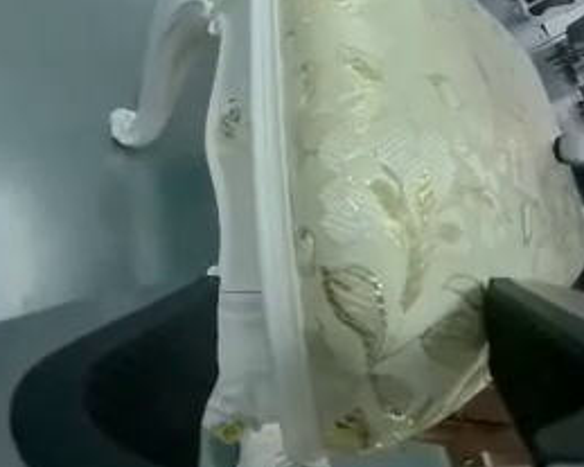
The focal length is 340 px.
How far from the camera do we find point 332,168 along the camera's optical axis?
9.7 cm

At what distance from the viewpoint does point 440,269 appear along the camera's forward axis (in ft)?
0.349

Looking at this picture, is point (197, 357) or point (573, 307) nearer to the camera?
point (573, 307)

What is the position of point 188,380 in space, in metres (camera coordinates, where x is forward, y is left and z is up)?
(0.081, 0.024, -0.034)

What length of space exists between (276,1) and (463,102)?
0.082m

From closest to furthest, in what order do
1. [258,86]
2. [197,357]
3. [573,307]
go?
[573,307] → [197,357] → [258,86]

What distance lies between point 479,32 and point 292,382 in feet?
0.536

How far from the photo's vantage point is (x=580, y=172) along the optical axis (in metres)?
0.245

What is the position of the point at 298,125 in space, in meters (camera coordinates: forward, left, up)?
(0.107, -0.002, 0.034)

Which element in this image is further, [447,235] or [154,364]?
[447,235]

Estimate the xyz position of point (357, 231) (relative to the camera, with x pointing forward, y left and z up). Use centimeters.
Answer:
(9.3, -1.7, 0.0)

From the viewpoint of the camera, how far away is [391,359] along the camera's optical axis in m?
0.091

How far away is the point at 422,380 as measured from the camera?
0.093 m

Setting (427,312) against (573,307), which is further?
(427,312)

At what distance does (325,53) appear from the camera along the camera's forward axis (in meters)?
0.097

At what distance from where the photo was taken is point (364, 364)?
0.297ft

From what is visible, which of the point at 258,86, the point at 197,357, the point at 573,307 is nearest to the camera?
the point at 573,307

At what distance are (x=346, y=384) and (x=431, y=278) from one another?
0.037m

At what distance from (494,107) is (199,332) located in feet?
0.434

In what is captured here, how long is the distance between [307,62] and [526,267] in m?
0.111

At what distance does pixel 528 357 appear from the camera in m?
0.066

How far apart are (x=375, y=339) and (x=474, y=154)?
2.70 inches

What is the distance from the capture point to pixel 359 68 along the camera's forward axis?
0.323 feet
